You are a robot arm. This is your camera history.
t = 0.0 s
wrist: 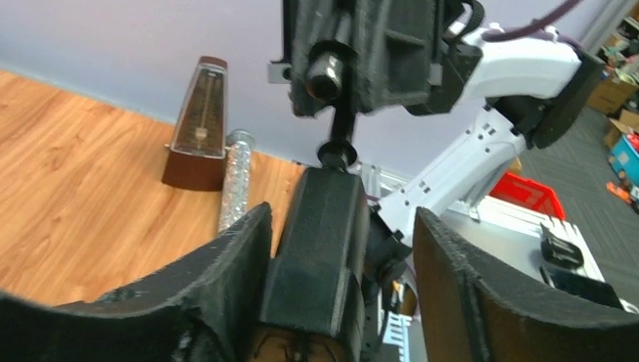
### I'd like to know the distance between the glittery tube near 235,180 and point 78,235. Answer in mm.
220mm

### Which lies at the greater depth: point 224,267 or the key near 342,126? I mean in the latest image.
The key near 342,126

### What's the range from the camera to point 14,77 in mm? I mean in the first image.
741mm

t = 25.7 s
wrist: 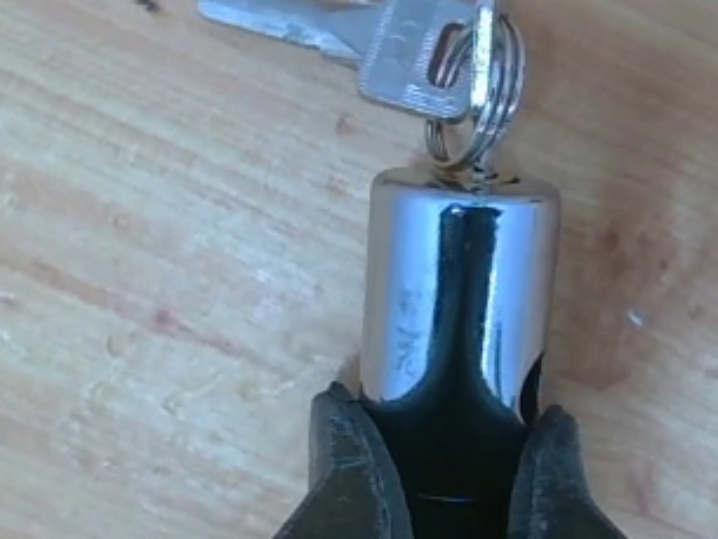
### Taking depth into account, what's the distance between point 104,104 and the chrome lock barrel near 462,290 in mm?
63mm

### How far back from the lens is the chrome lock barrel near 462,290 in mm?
123mm

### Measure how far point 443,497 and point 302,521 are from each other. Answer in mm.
16mm

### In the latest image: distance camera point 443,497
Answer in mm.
106mm

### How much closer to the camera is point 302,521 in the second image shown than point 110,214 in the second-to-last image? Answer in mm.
505mm

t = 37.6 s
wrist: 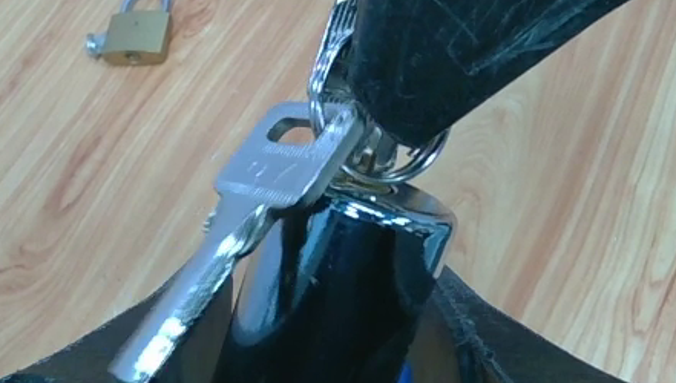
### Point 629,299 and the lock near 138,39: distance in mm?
294mm

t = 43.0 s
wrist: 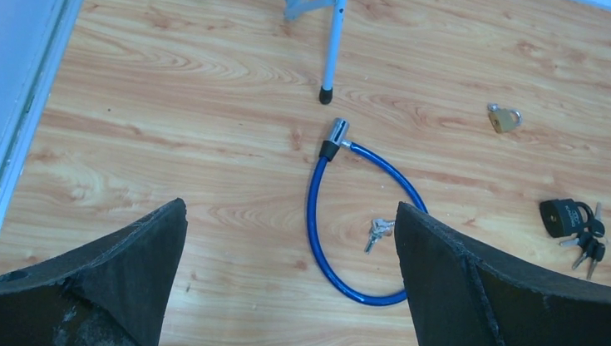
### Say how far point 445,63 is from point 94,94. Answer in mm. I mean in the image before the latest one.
344mm

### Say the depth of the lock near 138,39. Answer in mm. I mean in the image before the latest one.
382mm

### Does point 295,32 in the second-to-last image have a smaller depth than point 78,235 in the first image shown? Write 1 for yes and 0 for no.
1

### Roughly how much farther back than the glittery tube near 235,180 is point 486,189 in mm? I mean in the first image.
184mm

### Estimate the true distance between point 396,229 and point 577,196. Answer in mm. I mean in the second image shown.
34mm

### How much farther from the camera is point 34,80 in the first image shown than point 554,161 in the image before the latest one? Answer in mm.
421mm

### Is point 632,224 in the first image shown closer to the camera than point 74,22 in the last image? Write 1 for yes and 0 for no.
0

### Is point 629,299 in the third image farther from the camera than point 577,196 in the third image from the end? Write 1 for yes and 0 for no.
1

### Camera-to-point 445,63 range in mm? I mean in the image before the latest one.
78mm

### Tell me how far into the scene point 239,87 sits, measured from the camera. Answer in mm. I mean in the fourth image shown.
505mm

